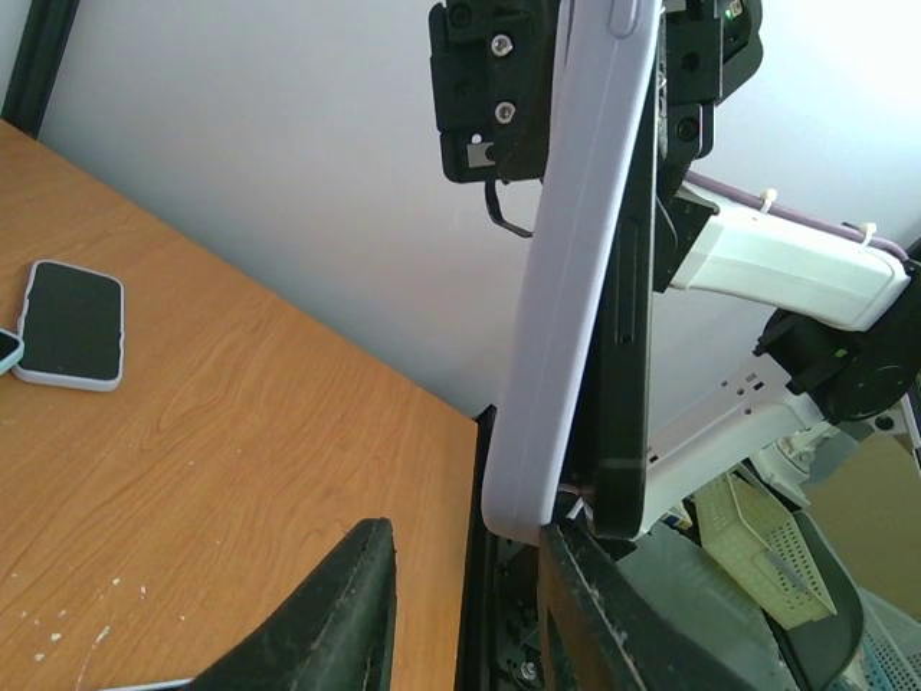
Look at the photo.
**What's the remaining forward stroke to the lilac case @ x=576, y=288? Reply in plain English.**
The axial distance from the jaws to the lilac case @ x=576, y=288 is 0.3 in.

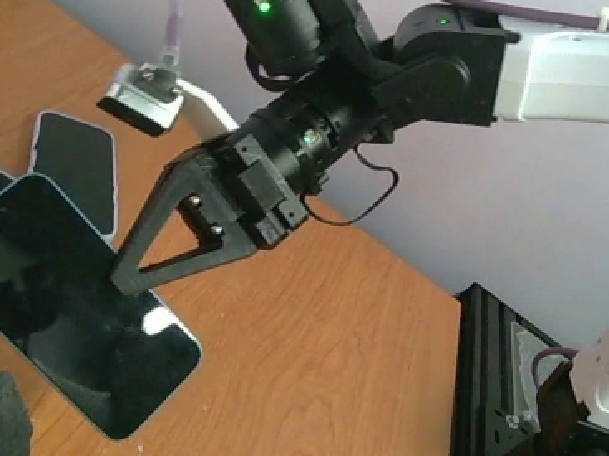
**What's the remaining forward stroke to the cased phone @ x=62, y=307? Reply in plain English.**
The axial distance from the jaws to the cased phone @ x=62, y=307 is 8.3 in.

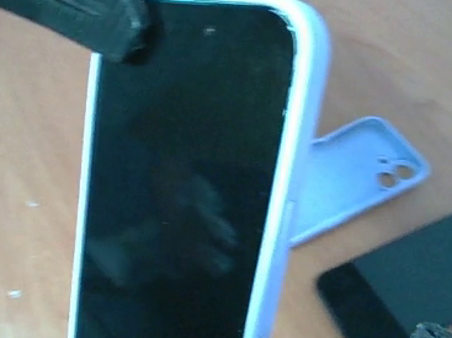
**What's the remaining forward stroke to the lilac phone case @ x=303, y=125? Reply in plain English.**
The axial distance from the jaws to the lilac phone case @ x=303, y=125 is 1.4 in.

